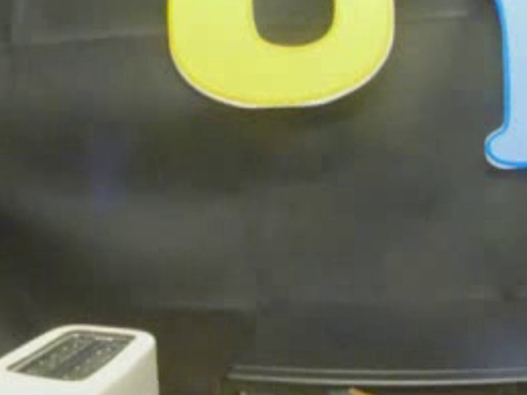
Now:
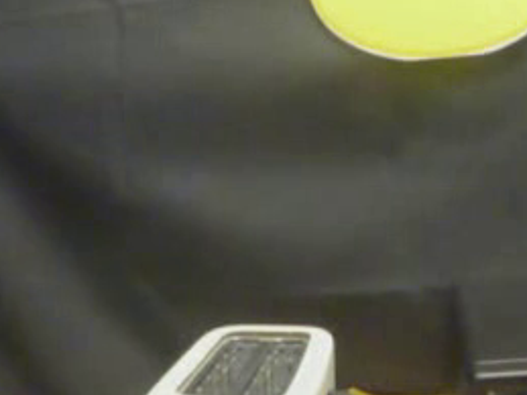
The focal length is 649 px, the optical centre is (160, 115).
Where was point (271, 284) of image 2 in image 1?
[126, 295]
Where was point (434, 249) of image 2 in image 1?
[265, 272]
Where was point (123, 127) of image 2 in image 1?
[8, 152]
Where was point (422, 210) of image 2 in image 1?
[255, 238]
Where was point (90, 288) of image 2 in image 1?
out of view
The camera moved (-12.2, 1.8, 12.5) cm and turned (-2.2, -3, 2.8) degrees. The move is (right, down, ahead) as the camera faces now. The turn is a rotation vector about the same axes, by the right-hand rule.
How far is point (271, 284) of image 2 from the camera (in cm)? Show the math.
Same point in image 1: (126, 295)
Lens distortion: too large to triangulate
Depth by eye ≈ 74.2 cm
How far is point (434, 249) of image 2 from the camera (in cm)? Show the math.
Same point in image 1: (265, 272)
Lens distortion: too large to triangulate
Depth by eye ≈ 67.6 cm
